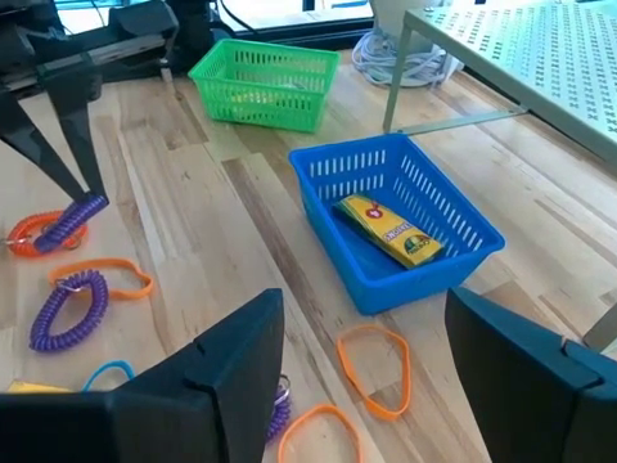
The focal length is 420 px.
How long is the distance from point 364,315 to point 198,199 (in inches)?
7.51

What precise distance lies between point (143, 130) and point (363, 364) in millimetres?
359

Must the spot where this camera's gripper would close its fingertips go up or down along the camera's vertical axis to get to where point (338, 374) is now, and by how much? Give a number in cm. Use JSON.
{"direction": "down", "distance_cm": 7.6}

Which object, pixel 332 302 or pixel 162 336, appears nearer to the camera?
pixel 162 336

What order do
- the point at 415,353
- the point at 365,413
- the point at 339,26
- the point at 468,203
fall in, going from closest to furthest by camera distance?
the point at 365,413 → the point at 415,353 → the point at 468,203 → the point at 339,26

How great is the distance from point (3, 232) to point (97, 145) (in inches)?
5.24

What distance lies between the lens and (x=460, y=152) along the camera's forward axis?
464 mm

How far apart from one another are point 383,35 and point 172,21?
1.300 ft

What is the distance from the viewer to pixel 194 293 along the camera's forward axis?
31.7 centimetres

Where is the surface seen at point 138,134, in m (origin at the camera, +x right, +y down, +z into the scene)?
(-0.187, -0.107, 0.470)

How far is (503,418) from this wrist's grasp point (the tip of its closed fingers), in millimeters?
41

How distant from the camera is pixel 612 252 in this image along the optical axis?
0.358m

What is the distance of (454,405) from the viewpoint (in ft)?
0.848

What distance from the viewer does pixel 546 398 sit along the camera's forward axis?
2.48 inches

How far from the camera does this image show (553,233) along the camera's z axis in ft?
1.227

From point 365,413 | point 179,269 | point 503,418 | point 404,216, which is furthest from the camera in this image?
point 404,216

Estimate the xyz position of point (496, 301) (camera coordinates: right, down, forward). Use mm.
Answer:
(148, 55, 317)

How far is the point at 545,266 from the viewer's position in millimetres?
344

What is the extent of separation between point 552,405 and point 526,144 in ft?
1.619

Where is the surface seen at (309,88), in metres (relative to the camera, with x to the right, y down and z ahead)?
(0.002, -0.187, 0.543)

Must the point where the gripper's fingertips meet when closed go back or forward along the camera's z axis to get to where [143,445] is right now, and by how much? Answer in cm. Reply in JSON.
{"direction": "back", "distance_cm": 6.8}

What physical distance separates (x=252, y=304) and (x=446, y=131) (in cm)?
46.0

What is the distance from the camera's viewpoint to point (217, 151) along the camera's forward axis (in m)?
0.451

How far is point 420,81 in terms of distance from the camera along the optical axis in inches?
22.30

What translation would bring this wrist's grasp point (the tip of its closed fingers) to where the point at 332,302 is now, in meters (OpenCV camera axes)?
(0.001, 0.035, 0.205)

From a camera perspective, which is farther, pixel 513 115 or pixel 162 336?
pixel 513 115

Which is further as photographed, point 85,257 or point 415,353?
point 85,257
